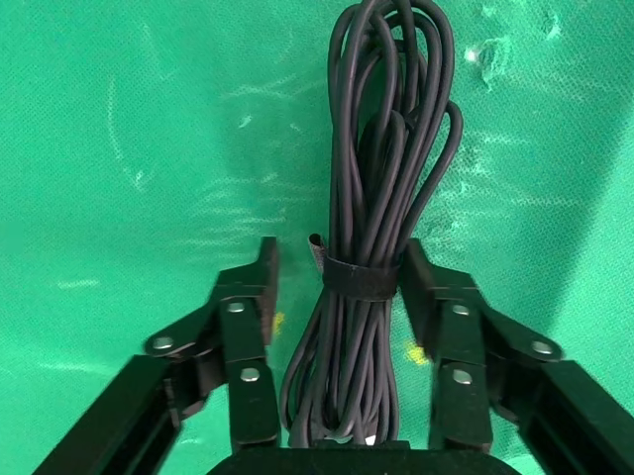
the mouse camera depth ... not found
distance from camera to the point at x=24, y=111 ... 16.8 centimetres
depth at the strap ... 15.3 centimetres
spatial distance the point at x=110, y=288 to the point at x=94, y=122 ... 7.0 centimetres
